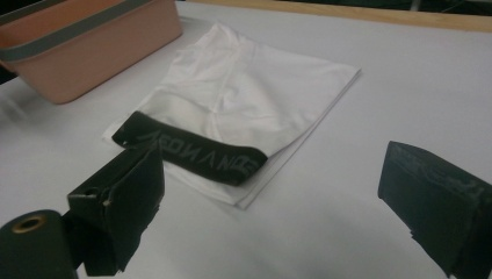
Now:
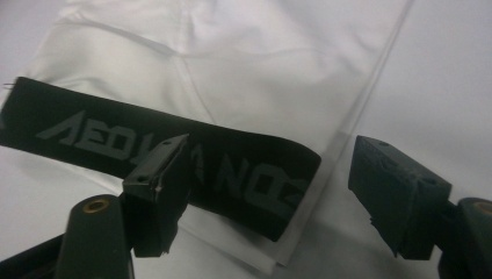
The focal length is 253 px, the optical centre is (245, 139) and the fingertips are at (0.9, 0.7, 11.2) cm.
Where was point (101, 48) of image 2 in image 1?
[175, 104]
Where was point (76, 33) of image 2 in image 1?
[165, 96]
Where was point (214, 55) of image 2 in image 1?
[230, 114]
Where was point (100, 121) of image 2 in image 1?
[167, 135]
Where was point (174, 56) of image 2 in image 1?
[210, 113]
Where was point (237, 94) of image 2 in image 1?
[237, 132]
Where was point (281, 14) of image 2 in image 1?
[268, 101]
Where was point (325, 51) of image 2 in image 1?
[284, 119]
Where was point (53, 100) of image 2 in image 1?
[148, 123]
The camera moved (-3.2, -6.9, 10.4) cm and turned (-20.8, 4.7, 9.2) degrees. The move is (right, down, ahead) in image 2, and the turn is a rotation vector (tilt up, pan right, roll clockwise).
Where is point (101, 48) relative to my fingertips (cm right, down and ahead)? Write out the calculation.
Match in image 1: (175, 104)
Lens distortion: small
Without the rotation = (175, 104) rotated by (20.8, -4.7, -9.2) degrees = (128, 15)
Disparity in y = 15 − 48 = -33 px
Pixels from centre = 15 − 139 = -124 px
Depth = (focal length × move down − pixels from centre × move ahead) / disparity = (253 × (-6.9) − (-124) × 10.4) / (-33) = (-1745.7 − (-1289.6)) / (-33) = -456.1 / (-33) = 13.8 cm
Right of the camera = (x − centre x) × depth / focal length = (101 − 245) × 13.8 / 253 = -7.9 cm
Down from the camera = (y − centre y) × depth / focal length = (48 − 139) × 13.8 / 253 = -5.0 cm
From the fingertips = (right, down, depth) − fingertips = (-7.9, -5.0, 13.8) − (0.9, 0.7, 11.2) = (-8.8, -5.7, 2.6) cm
If I closed now, would that point be between the fingertips? no
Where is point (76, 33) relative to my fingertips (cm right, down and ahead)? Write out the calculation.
Match in image 1: (165, 96)
Lens distortion: small
Without the rotation = (165, 96) rotated by (20.8, -4.7, -9.2) degrees = (114, 6)
Disparity in x = 114 − 76 = 38 px
Pixels from centre = 114 − 245 = -131 px
Depth = (focal length × move right − pixels from centre × move ahead) / disparity = (253 × (-3.2) − (-131) × 10.4) / 38 = (-809.6 − (-1362.4)) / 38 = 552.8 / 38 = 14.5 cm
Right of the camera = (x − centre x) × depth / focal length = (76 − 245) × 14.5 / 253 = -9.7 cm
Down from the camera = (y − centre y) × depth / focal length = (33 − 139) × 14.5 / 253 = -6.1 cm
From the fingertips = (right, down, depth) − fingertips = (-9.7, -6.1, 14.5) − (0.9, 0.7, 11.2) = (-10.6, -6.8, 3.3) cm
If I closed now, would that point be between the fingertips? no
